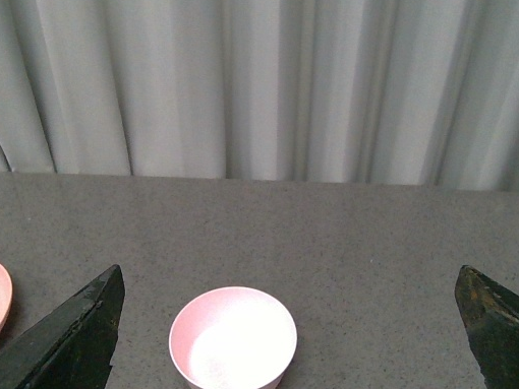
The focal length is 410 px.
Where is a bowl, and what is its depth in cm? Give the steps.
Location: (233, 345)
Endpoints: (190, 387), (277, 300)
Apparent span = √((277 − 190)² + (387 − 300)²) = 123 px
Actual span ≈ 12.4 cm
Depth = focal length × actual span / apparent span = 410 × 12.4 / 123 = 41.3 cm
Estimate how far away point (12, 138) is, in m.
0.710
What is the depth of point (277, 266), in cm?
53.4
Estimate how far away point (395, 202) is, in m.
0.668
